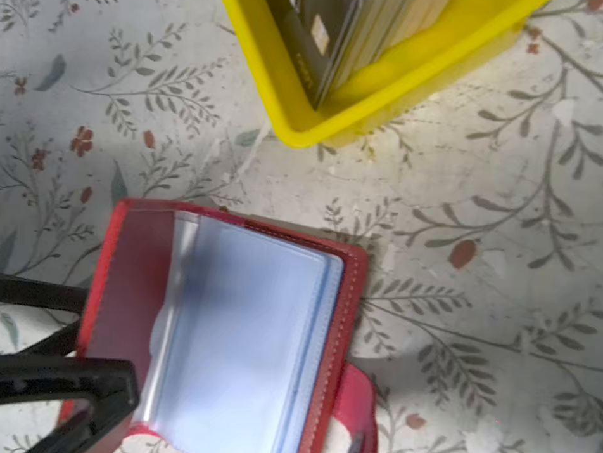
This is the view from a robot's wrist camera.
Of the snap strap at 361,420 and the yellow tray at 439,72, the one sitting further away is the snap strap.
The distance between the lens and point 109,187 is 8.8 inches.
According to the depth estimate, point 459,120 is 6.5 inches from the camera.
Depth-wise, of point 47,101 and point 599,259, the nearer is point 599,259.
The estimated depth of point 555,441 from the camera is 5.6 inches.
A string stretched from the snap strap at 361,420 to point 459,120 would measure 4.3 inches.
